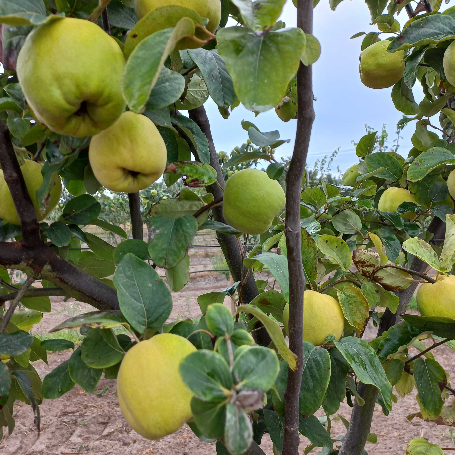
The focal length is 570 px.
nearest pick (the unripe green fruit at <71, 77>, the twig at <15, 303>):
The unripe green fruit
the unripe green fruit at <71, 77>_width:
8 cm
